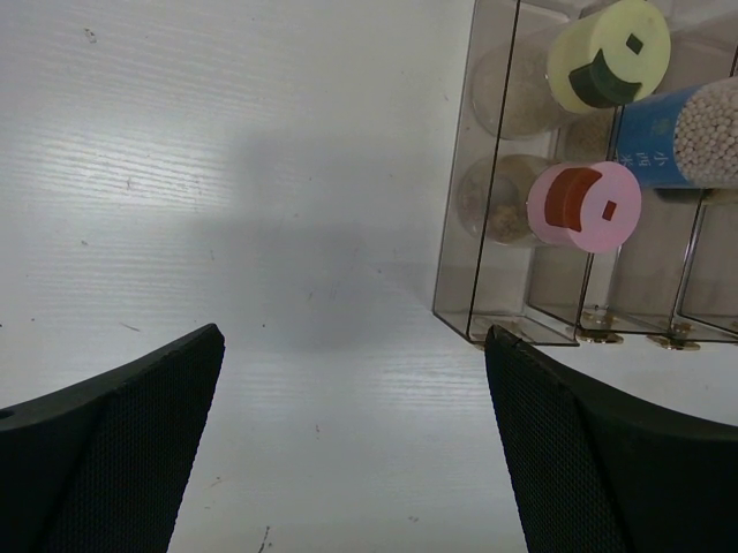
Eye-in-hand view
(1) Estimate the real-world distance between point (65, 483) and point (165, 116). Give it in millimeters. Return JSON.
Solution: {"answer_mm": 243}
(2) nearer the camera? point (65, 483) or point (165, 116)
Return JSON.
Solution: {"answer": "point (65, 483)"}
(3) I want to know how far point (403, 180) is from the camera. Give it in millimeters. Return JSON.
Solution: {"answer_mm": 312}
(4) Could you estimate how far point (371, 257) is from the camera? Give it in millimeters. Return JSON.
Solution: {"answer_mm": 317}
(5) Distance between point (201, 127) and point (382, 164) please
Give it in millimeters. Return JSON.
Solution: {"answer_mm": 116}
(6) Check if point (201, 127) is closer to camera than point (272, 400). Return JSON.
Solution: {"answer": true}
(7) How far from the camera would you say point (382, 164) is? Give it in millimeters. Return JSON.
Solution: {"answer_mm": 306}
